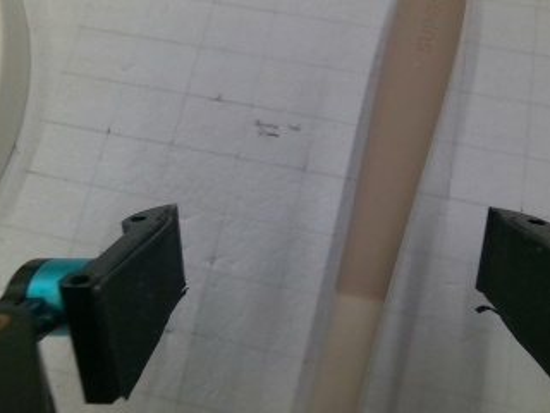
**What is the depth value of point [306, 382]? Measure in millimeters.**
112

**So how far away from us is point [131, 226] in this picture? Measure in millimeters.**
88

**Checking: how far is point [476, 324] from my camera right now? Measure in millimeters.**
112

